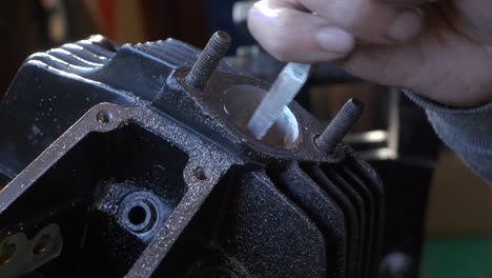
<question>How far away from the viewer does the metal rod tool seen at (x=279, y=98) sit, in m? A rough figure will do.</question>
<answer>Close to 0.32 meters.</answer>
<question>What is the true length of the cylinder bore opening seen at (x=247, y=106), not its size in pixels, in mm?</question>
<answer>About 32 millimeters.</answer>
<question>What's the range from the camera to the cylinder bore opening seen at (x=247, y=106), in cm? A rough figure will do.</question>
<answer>Its depth is about 34 centimeters.</answer>
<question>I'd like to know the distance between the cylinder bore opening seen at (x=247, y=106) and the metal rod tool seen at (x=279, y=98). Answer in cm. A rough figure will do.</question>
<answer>Straight line: 2 centimeters.</answer>
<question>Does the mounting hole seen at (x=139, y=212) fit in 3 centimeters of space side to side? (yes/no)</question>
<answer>Yes</answer>
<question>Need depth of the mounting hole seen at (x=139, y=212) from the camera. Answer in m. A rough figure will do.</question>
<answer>0.32 meters, roughly.</answer>
